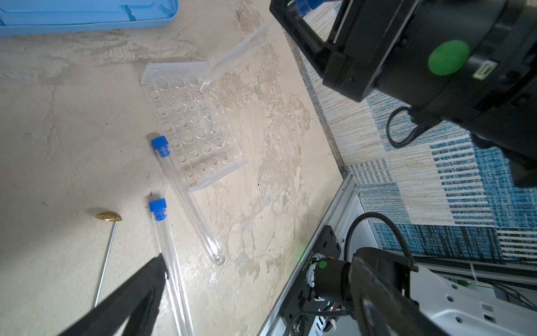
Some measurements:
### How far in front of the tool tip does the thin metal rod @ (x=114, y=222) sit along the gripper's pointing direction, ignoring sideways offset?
about 3.0 in

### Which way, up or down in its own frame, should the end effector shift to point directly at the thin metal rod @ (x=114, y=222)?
down

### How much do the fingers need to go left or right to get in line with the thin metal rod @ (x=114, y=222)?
left 5.3 in

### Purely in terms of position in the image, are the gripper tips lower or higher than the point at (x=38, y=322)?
higher

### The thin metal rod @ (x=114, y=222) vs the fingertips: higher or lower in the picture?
higher

